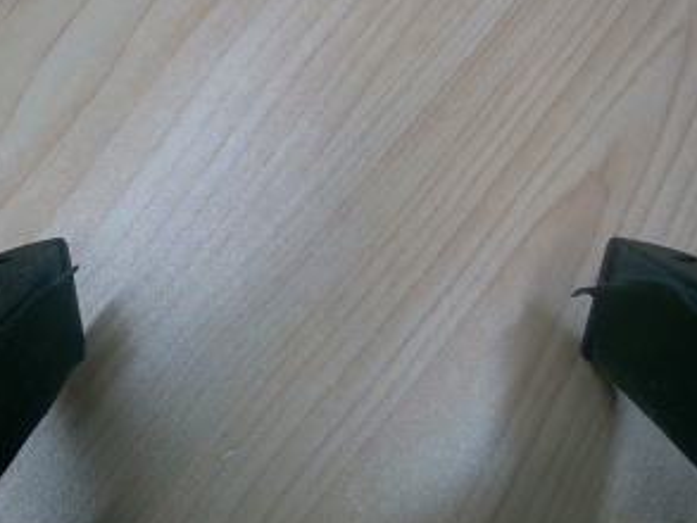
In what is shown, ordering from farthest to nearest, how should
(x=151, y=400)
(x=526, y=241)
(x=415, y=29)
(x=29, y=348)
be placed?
(x=415, y=29) > (x=526, y=241) > (x=151, y=400) > (x=29, y=348)

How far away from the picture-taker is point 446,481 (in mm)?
88

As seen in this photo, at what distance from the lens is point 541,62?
0.416 feet

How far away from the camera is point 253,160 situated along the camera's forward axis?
0.109m

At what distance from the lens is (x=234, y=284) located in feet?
0.320

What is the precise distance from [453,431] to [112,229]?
0.075 metres

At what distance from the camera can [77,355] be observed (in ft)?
0.282

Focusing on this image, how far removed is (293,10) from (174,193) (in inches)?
2.28

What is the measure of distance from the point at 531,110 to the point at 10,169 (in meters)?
0.115

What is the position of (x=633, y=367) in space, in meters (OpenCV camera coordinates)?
(0.042, 0.016, 0.081)

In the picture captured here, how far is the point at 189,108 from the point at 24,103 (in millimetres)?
37

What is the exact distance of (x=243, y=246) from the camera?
0.101 meters

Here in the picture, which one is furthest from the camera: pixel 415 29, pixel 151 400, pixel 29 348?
pixel 415 29

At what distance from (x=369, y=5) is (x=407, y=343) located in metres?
0.086

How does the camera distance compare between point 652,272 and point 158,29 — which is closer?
point 652,272

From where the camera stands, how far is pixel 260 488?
84mm

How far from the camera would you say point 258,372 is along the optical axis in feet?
0.300

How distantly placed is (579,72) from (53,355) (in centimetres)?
12.6

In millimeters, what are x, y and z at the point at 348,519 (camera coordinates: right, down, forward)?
(0, 42, 84)

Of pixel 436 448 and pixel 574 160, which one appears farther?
pixel 574 160

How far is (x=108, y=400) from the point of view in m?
0.087

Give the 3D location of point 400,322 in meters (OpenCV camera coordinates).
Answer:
(0.009, 0.011, 0.098)

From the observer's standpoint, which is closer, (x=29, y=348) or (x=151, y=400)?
(x=29, y=348)
